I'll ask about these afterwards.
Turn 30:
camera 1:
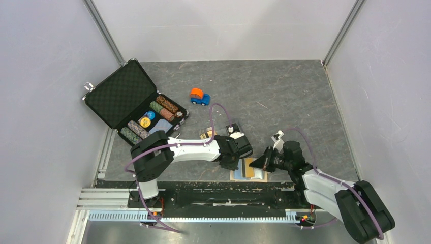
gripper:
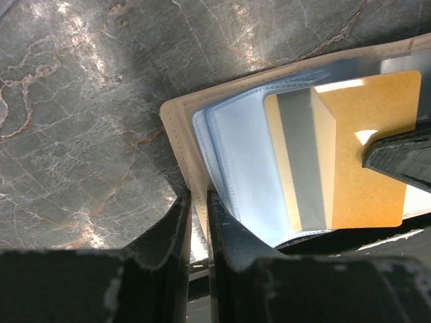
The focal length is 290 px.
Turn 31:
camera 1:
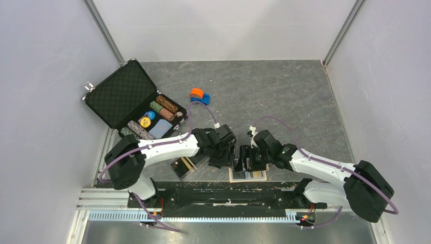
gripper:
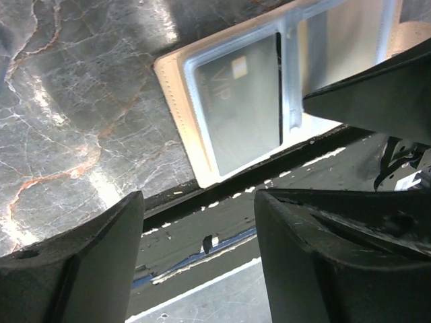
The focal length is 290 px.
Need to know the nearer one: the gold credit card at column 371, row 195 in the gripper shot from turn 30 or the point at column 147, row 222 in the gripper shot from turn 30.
The gold credit card at column 371, row 195 in the gripper shot from turn 30.
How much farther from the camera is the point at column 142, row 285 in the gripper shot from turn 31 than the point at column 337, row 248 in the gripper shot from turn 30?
2.7 inches.
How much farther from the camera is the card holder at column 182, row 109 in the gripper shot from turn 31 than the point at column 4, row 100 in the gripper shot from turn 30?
2.4 inches.
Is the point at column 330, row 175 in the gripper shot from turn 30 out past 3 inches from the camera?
Yes.
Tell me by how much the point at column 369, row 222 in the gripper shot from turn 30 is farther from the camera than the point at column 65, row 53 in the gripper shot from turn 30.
1.6 inches.
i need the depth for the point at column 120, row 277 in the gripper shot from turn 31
4.1 inches.
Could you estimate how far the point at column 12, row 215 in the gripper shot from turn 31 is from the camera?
6.8 inches.
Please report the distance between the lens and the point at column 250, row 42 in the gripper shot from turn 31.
6.3 inches.
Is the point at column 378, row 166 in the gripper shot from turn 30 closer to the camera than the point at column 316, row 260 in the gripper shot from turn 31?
No.
